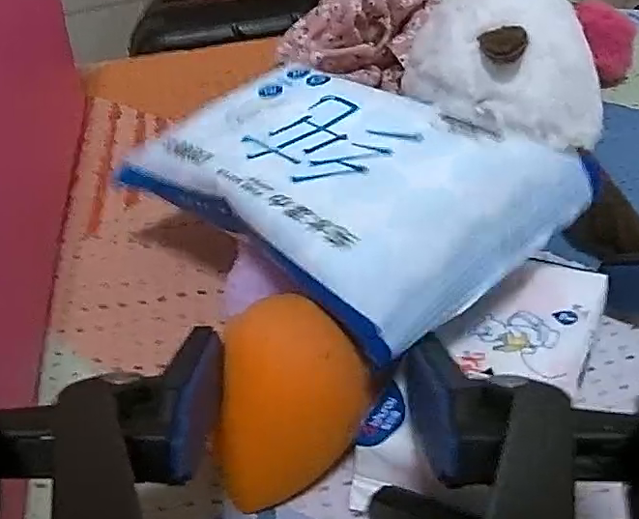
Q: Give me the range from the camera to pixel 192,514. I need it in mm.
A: 167 mm
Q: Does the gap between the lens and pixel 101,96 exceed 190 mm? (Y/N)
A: Y
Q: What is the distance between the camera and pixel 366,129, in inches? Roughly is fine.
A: 8 in
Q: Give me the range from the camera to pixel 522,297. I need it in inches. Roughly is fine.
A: 7 in
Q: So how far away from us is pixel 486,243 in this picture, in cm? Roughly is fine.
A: 16 cm
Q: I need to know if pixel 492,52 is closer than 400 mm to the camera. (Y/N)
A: Y
